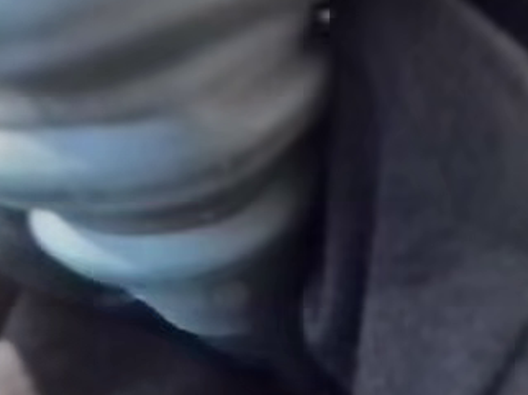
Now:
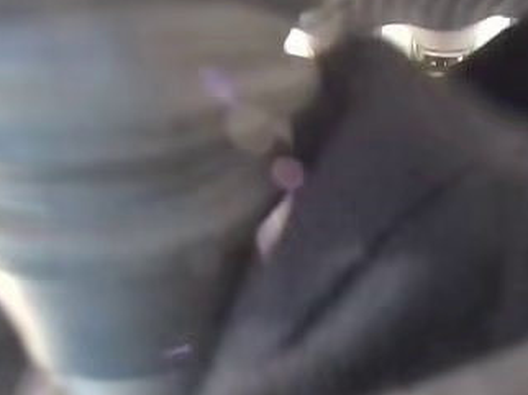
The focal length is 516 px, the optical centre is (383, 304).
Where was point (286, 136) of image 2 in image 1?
moved
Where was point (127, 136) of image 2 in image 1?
moved
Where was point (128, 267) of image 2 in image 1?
moved
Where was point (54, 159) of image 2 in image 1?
moved
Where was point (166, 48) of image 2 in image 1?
moved
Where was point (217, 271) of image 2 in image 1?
moved
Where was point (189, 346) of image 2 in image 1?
moved
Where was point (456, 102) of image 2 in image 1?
moved
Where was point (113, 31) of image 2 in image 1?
moved
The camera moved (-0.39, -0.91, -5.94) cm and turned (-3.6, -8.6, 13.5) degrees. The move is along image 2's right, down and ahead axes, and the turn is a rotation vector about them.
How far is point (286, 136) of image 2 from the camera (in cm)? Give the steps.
Same point in image 1: it moved, so can't triangulate
Depth by eye ≈ 7.2 cm
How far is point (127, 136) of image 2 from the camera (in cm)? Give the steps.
Same point in image 1: it moved, so can't triangulate
Depth by eye ≈ 6.0 cm
